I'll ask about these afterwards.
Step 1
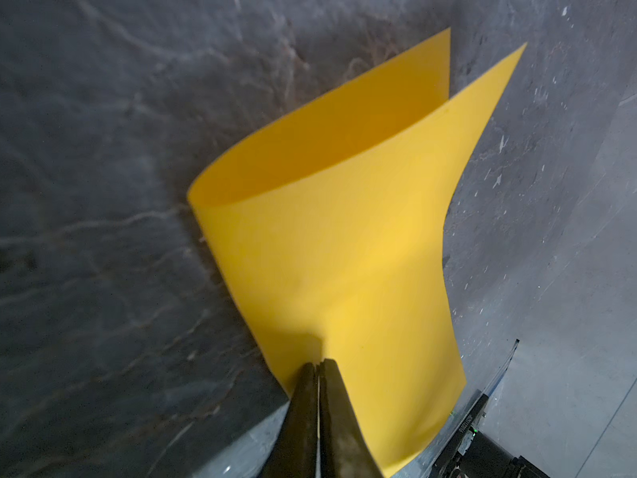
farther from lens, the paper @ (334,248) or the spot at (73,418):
The paper @ (334,248)
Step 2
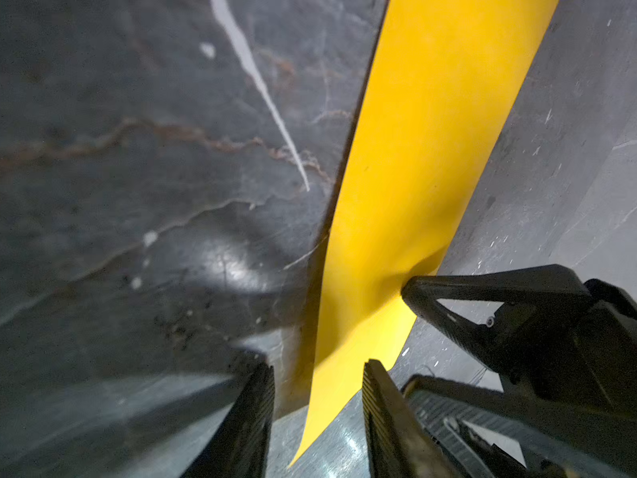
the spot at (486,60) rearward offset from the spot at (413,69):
2 cm
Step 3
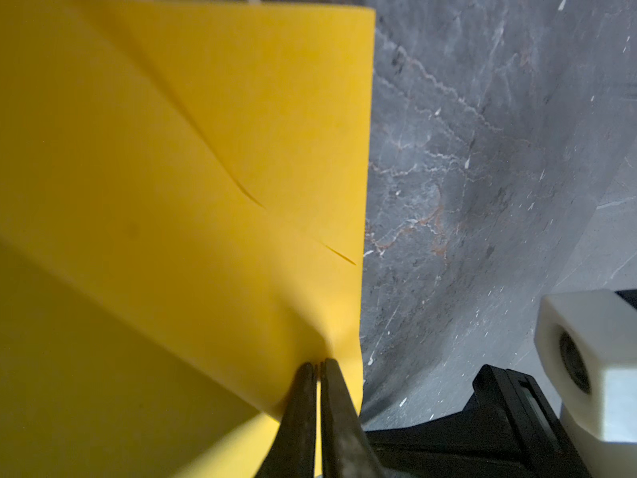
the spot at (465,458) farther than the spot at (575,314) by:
3 cm
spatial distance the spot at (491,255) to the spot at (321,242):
16 cm
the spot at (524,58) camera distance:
11 cm
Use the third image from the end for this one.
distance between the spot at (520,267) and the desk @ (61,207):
40 cm
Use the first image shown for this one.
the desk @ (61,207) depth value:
4 cm
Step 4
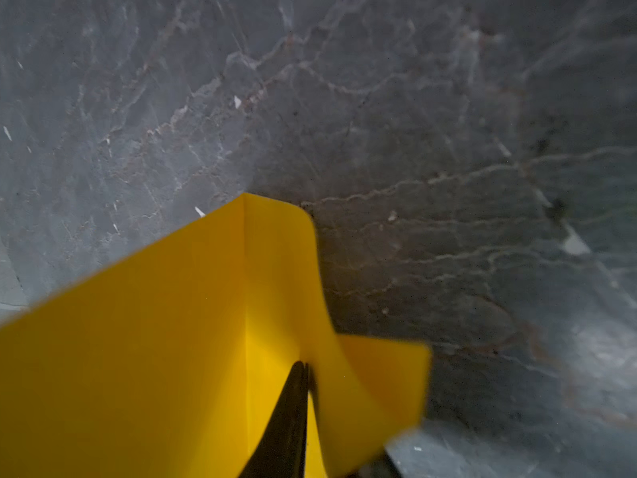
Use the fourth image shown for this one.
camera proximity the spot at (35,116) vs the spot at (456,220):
The spot at (456,220)
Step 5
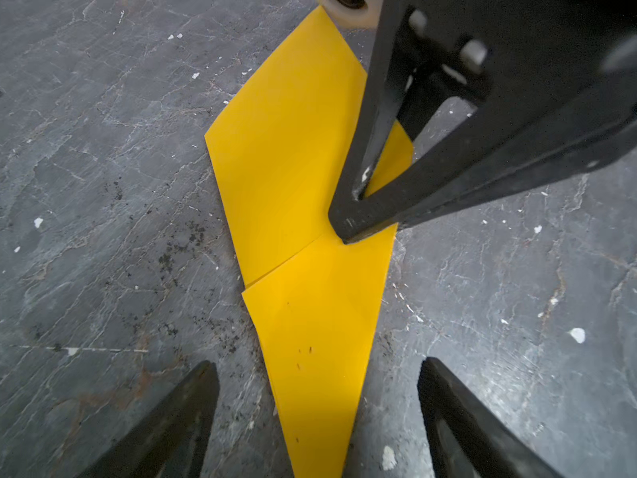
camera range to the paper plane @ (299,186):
12 cm
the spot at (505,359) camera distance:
13 cm
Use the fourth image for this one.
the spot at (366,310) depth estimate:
8 cm
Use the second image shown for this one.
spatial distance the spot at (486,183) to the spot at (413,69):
11 cm
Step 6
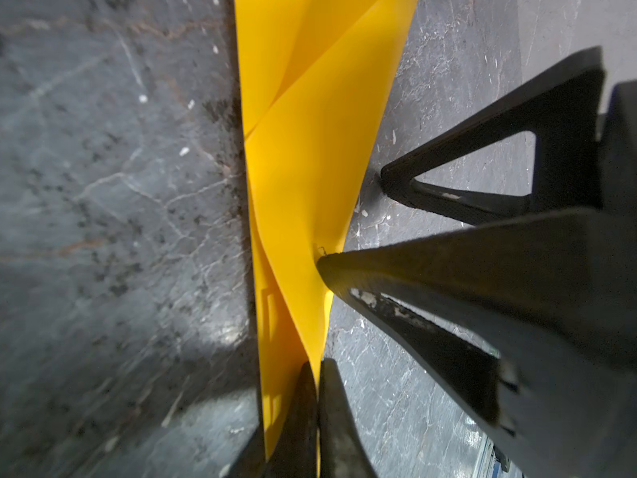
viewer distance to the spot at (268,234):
8 cm
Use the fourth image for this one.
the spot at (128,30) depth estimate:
10 cm
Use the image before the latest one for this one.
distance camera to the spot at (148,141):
18 cm
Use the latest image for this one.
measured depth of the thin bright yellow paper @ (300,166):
9 cm
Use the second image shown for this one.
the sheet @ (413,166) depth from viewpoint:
10 cm
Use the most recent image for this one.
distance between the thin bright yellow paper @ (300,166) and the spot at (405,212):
8 cm
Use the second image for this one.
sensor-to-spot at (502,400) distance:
9 cm
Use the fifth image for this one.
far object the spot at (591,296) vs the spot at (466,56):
The spot at (591,296)
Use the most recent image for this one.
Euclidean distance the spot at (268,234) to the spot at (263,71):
5 cm
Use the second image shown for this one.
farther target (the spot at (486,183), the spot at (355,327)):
The spot at (486,183)
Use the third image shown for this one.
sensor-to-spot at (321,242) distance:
8 cm
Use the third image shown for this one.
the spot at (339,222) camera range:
8 cm
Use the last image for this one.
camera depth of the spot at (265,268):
8 cm
